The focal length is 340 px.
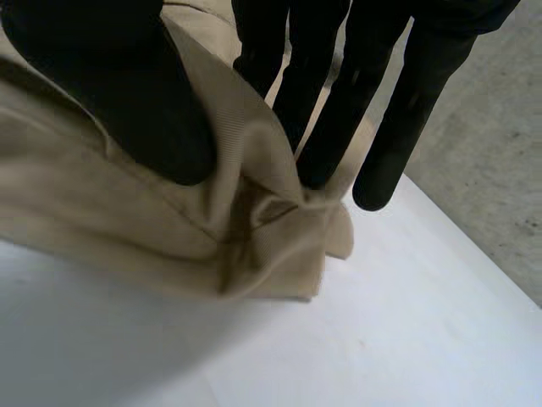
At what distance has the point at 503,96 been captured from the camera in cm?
50.0

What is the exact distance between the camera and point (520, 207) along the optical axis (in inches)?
19.61

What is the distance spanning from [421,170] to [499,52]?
0.680ft

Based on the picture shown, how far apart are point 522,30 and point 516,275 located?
14.25 inches

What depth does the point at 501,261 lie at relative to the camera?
0.52 metres

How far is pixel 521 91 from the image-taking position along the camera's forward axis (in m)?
0.49

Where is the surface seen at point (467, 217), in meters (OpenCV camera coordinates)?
(0.325, 0.027, 0.542)

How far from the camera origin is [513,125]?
1.627 feet

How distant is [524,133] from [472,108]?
0.08 m

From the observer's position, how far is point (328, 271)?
194 mm

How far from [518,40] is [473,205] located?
25.0 cm

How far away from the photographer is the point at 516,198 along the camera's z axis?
50.1cm

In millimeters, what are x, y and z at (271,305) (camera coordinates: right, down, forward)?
(2, 48, 152)

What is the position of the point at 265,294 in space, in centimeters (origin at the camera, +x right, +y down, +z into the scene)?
(-0.1, 4.3, 15.4)

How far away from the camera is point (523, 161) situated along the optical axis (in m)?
0.49

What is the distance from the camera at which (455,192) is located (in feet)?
1.81
